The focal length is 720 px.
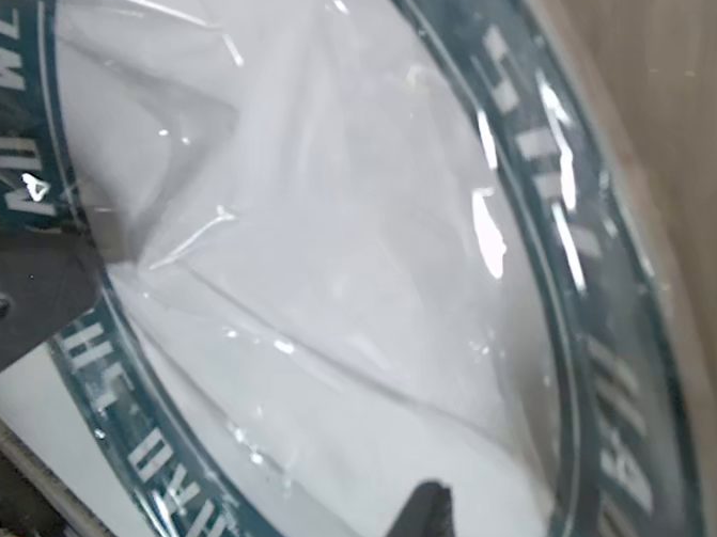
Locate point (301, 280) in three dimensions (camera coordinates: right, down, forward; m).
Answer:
(-0.008, 0.001, 0.131)

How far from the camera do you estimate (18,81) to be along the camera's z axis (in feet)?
0.555

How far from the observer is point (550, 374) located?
0.091 meters

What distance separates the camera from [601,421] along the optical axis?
0.280 ft

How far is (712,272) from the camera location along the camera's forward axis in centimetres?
7.5

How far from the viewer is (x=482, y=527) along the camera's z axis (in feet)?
0.392

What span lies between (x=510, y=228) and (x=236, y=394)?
10.2 centimetres

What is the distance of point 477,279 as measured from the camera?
98mm

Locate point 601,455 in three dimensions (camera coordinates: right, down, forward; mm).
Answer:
(30, 21, 88)

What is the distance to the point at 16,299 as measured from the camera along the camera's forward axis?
0.186 meters

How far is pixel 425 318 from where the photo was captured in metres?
0.111

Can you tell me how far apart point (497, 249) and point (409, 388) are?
38 millimetres

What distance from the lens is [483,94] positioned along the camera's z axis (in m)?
0.078

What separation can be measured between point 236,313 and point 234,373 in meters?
0.018

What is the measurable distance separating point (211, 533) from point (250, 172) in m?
0.110

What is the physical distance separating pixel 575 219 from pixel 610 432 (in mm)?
25

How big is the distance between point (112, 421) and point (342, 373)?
111 mm

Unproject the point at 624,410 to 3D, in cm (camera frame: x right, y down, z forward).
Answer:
(3.1, 1.5, 8.1)
